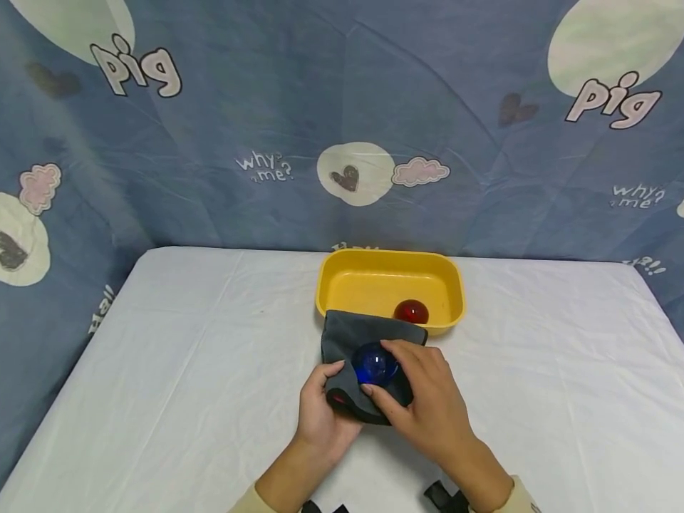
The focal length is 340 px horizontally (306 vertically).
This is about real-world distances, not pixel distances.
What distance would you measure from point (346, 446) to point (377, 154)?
1.392 feet

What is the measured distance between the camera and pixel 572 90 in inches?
16.63

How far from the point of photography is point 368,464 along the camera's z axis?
0.460 m

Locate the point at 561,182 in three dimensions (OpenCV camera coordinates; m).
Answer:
(0.366, -0.137, 0.540)

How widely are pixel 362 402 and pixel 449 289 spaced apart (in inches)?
12.57

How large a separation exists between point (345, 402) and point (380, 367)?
0.209 ft

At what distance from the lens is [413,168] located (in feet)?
1.768

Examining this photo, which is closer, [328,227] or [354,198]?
[354,198]

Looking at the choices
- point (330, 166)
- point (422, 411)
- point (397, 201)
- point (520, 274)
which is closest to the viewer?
point (422, 411)

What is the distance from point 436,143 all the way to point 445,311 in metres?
0.320

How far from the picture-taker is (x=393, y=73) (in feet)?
1.380

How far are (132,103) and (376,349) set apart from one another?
1.581ft

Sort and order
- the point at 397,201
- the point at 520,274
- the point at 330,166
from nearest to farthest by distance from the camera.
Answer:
the point at 330,166 < the point at 397,201 < the point at 520,274

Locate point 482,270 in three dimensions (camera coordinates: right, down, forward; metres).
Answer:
(0.288, 0.033, 0.680)

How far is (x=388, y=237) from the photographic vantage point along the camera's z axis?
2.214 feet

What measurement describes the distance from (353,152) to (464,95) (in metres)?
0.170

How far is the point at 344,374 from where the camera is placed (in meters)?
0.403

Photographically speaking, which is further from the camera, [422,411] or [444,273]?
[444,273]

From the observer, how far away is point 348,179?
53.8cm

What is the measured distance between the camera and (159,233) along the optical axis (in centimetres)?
71.4

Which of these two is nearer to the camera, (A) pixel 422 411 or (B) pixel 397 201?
(A) pixel 422 411

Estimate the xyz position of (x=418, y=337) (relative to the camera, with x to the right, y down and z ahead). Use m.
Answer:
(0.106, 0.125, 0.468)

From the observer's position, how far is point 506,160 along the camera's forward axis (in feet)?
1.720
